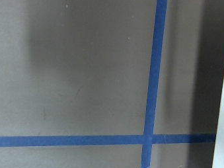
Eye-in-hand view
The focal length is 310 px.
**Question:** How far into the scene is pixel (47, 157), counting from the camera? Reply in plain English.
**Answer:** Pixel (47, 157) lies at roughly 295 millimetres from the camera.

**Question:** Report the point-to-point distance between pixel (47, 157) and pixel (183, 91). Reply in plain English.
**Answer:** The distance from pixel (47, 157) to pixel (183, 91) is 145 millimetres.

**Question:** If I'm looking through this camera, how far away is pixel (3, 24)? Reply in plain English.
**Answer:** Relative to the camera, pixel (3, 24) sits at a depth of 254 millimetres.

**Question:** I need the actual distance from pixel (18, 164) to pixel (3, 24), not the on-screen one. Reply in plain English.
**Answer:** The real-world distance between pixel (18, 164) and pixel (3, 24) is approximately 128 millimetres.

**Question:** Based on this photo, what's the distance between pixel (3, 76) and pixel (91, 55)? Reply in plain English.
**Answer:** In the real scene, pixel (3, 76) and pixel (91, 55) are separated by 77 millimetres, point to point.

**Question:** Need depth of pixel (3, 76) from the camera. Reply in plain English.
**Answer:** In camera coordinates, pixel (3, 76) has a depth of 266 millimetres.

